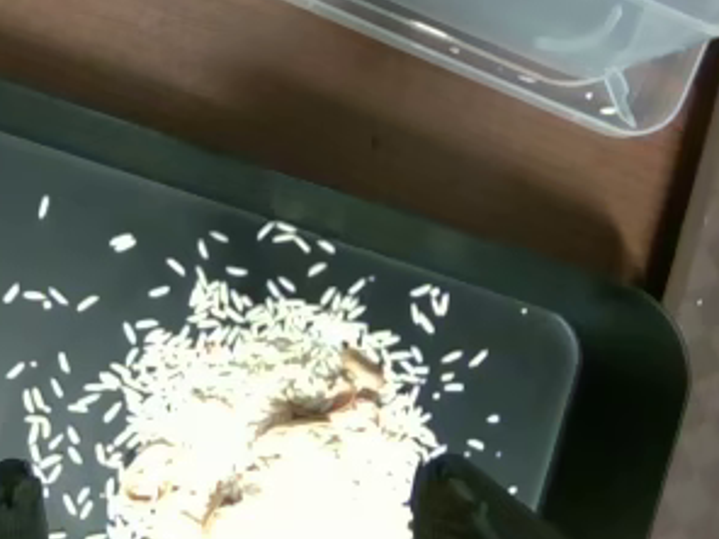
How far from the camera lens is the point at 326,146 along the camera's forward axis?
0.25 metres

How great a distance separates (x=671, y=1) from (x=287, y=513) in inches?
6.52

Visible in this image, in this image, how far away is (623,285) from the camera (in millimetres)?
229

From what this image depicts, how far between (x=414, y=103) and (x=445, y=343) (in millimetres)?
77

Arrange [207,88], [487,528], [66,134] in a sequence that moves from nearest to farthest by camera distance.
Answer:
1. [487,528]
2. [66,134]
3. [207,88]

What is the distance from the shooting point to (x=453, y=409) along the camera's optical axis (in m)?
0.26

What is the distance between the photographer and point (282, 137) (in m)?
0.25

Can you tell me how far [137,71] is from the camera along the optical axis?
237 mm

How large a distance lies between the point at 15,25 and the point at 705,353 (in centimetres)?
24.3

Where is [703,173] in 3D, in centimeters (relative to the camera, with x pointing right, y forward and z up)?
(10.9, 27.6, 3.2)

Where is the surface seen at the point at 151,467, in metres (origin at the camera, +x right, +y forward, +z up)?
(-0.063, 0.234, -0.059)

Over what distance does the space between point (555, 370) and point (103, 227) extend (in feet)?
0.49

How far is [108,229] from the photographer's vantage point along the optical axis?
23.3 centimetres

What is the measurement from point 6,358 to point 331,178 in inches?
4.53

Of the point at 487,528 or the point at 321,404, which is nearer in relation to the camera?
the point at 487,528

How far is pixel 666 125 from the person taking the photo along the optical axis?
27.4 cm

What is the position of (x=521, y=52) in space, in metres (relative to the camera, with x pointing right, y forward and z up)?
(0.049, 0.256, 0.069)

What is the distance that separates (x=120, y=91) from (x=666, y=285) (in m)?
0.18

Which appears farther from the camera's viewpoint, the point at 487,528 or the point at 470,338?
the point at 470,338

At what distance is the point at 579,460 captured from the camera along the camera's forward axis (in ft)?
0.85

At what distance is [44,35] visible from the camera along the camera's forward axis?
0.757 feet

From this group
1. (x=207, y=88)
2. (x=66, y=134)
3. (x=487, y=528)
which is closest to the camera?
(x=487, y=528)

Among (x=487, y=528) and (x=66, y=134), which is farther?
(x=66, y=134)
